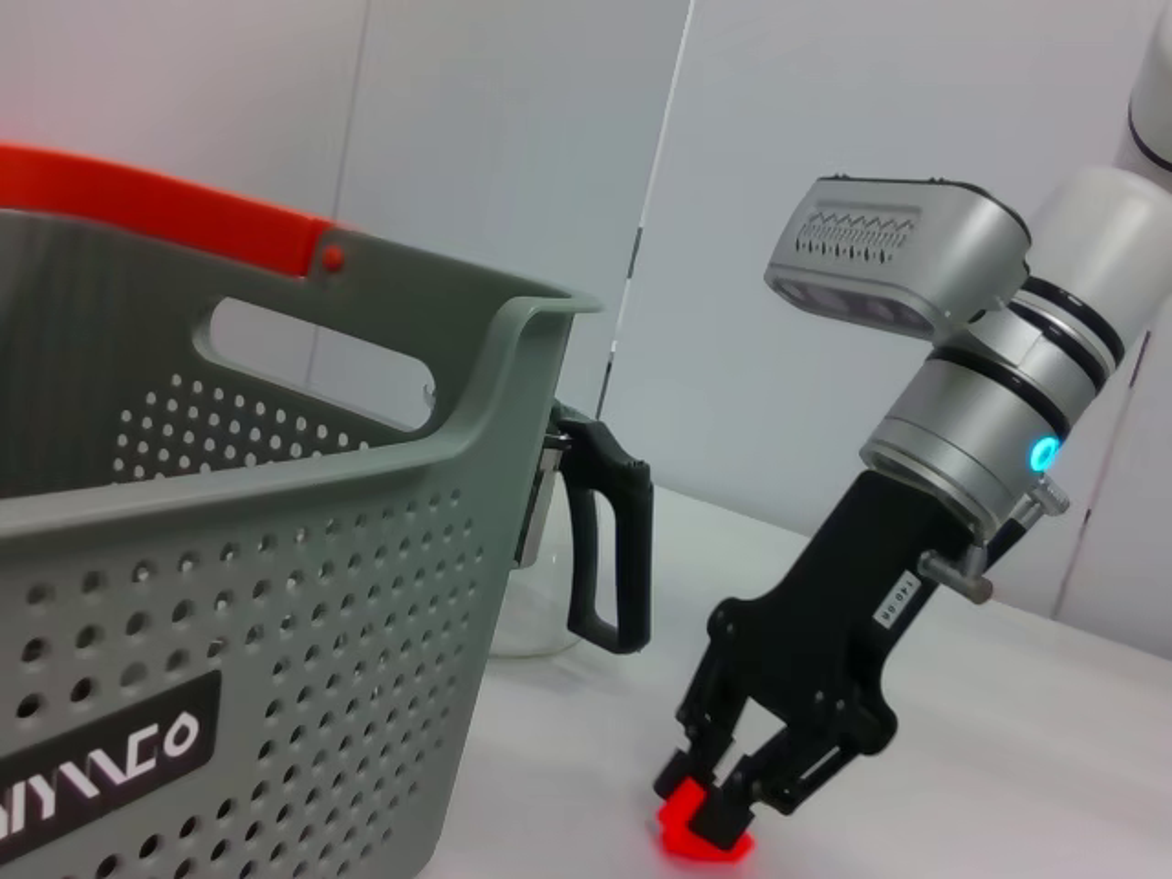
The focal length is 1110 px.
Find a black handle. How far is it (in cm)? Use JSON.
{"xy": [596, 466], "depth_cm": 52.0}
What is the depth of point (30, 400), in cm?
43.9
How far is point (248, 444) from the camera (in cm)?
42.4
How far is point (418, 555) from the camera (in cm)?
28.4
